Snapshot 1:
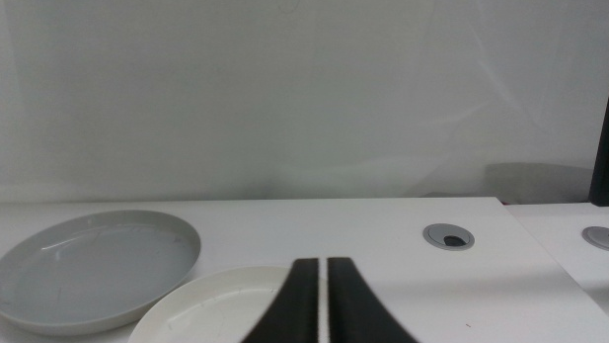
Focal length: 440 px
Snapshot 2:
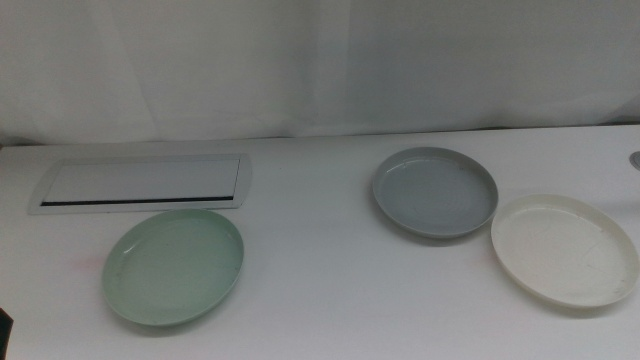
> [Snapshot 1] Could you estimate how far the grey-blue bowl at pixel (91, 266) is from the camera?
17.5 in.
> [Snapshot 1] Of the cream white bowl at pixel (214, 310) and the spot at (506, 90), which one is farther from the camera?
The spot at (506, 90).
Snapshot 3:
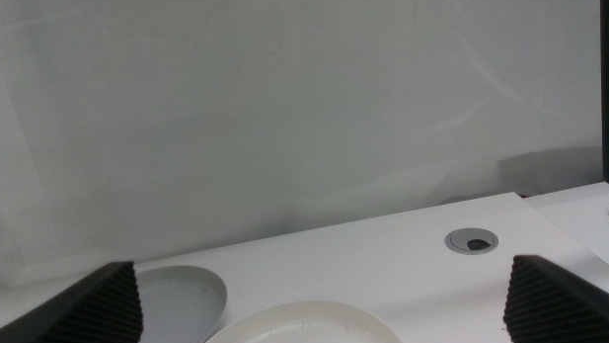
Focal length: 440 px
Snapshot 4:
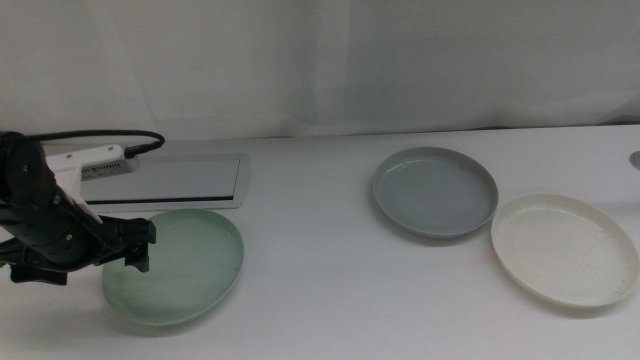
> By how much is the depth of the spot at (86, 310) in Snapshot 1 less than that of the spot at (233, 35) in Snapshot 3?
6.0 in.
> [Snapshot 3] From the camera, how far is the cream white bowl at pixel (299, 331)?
16.3 in.
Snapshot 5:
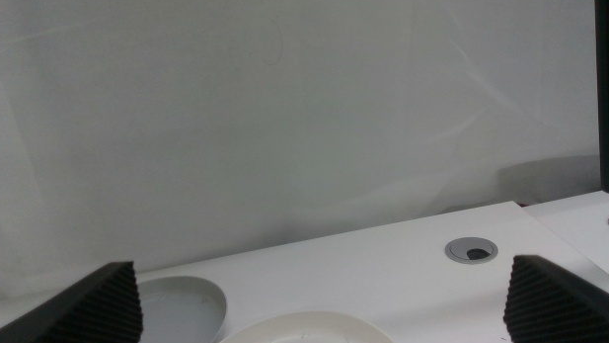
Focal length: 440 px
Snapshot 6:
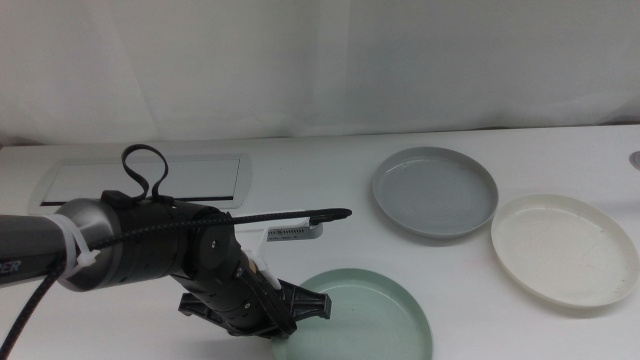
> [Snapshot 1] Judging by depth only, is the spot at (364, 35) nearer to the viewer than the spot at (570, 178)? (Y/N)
Y.
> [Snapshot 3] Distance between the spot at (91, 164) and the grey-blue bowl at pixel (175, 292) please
7.7 in.
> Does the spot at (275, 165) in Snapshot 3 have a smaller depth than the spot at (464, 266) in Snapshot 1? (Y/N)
N.
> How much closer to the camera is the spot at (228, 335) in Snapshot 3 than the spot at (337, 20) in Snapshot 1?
5.3 in.
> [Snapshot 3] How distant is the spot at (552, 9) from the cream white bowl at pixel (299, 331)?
20.9 in.
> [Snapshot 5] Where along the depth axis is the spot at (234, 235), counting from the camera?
24.3 in.
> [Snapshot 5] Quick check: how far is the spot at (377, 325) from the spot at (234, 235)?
10.4 in.
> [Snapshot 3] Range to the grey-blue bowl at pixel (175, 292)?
20.2 in.
